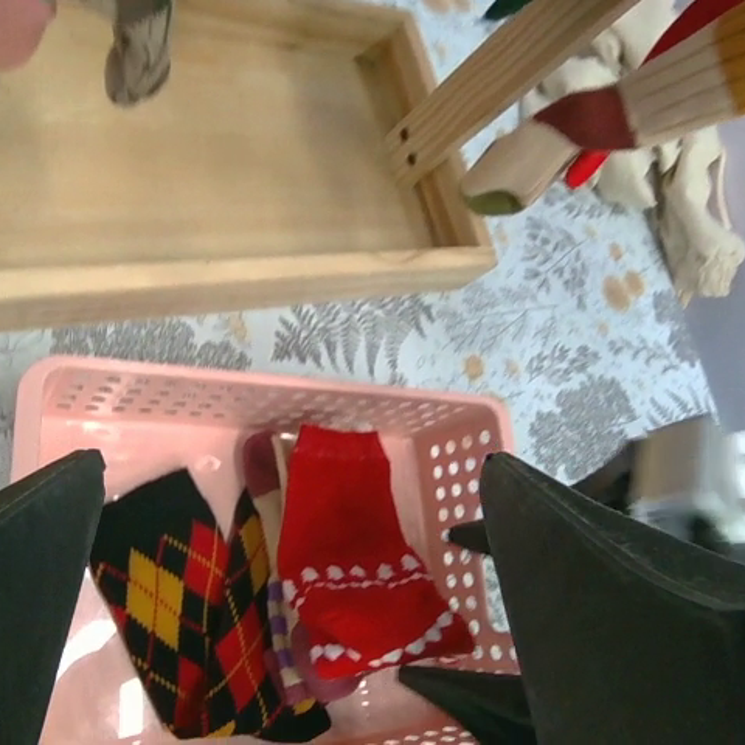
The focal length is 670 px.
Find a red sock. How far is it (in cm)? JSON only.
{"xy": [379, 620], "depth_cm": 32.3}
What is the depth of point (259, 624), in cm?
37.9
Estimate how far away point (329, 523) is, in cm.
37.4
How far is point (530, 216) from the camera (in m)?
0.645
